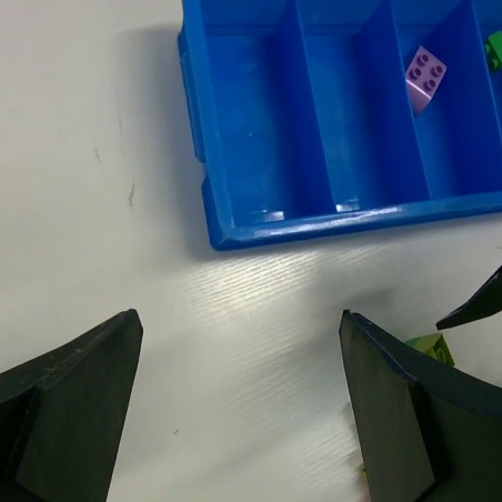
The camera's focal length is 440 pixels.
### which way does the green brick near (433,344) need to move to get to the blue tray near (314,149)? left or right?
left

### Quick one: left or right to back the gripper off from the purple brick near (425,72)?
left

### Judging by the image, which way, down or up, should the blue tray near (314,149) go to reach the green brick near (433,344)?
down

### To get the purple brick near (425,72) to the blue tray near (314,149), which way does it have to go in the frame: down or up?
down

